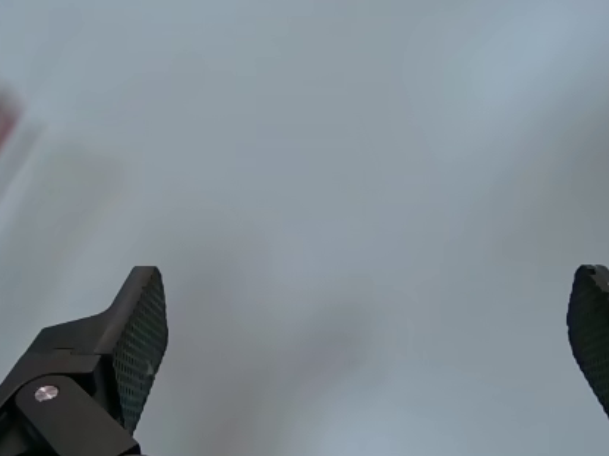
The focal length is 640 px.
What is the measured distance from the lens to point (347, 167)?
0.44 meters

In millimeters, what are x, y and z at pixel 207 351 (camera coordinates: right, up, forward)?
(-62, -79, 405)

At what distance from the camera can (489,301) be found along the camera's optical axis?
44.4 centimetres

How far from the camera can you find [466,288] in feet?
1.45

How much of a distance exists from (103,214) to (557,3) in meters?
0.37

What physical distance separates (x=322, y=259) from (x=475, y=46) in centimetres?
19.9

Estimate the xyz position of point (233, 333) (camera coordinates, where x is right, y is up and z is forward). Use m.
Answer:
(-0.046, -0.069, 0.409)

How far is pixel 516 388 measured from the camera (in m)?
0.43

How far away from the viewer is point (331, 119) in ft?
1.46

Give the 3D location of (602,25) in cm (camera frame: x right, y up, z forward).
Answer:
(23.2, 15.8, 49.6)

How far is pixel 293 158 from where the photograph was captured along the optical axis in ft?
1.43

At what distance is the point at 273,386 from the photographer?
40.8cm

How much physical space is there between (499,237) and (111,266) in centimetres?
26.6

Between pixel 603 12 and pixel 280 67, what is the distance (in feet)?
0.86

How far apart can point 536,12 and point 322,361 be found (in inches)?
12.25

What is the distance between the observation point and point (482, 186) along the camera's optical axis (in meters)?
0.46

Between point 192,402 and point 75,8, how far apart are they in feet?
0.89

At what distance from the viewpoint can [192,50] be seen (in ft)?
1.43
